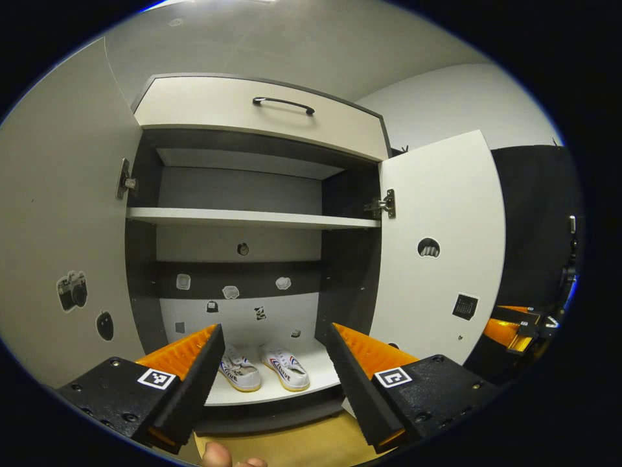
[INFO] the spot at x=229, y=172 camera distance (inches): 20
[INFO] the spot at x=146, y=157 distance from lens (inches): 10
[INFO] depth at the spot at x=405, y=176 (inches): 15
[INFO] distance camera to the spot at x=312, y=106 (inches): 14
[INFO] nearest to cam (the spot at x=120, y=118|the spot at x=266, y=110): spot at x=120, y=118
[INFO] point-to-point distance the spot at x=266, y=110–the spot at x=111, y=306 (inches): 16
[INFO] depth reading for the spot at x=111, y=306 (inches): 5
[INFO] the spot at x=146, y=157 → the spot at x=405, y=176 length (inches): 19
